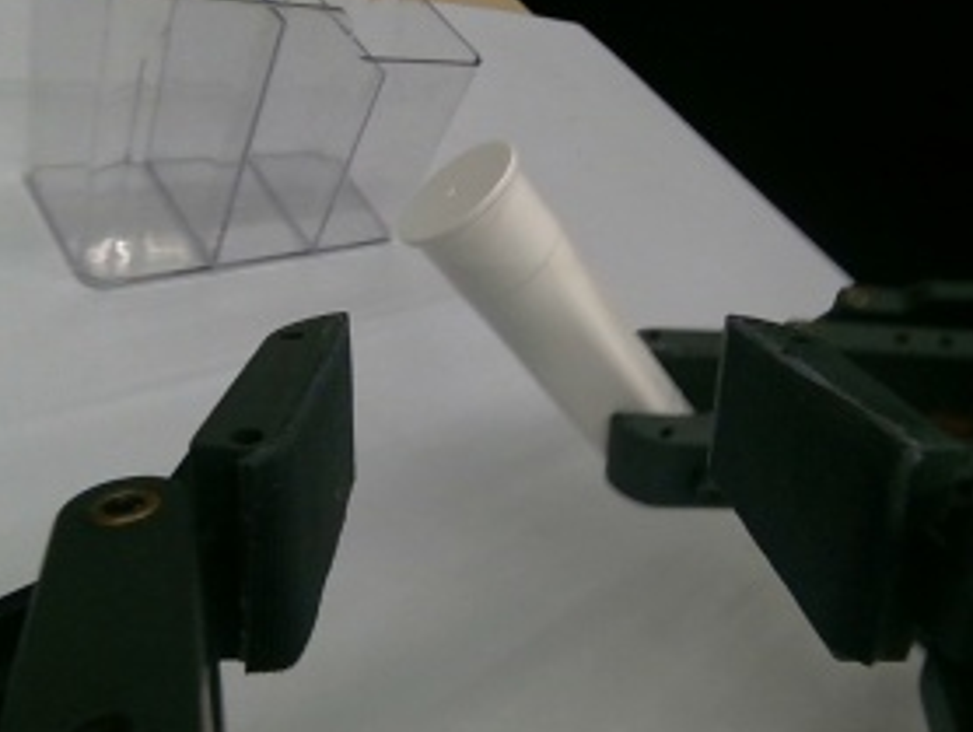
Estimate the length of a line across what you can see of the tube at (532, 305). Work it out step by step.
True size ~ 6.5 cm
Edge pixels: (439, 168), (608, 417)
Size in pixels = sqrt((608 - 439)**2 + (417 - 168)**2) = 301 px
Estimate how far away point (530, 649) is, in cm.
22.7
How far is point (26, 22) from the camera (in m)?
0.308
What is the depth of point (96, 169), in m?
0.212
